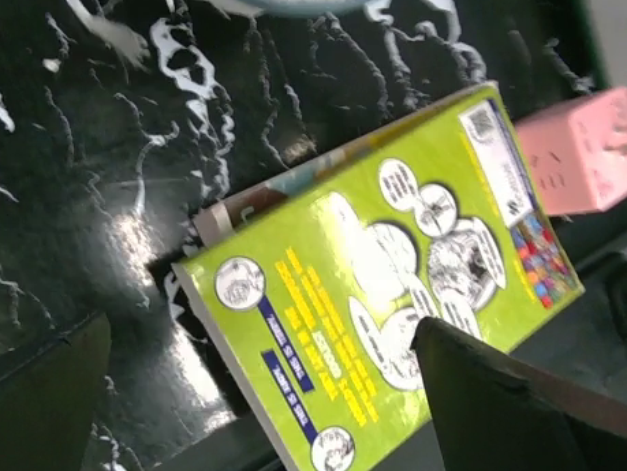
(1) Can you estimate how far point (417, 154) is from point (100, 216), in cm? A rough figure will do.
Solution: 16
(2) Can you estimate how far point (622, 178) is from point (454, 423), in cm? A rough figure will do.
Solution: 26
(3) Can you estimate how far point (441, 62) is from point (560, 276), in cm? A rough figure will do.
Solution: 15
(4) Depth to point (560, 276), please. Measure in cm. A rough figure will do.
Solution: 32
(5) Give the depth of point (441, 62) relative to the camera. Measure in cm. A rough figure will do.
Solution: 35
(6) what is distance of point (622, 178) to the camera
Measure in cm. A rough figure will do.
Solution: 33
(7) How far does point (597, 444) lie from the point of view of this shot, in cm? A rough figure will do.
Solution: 7
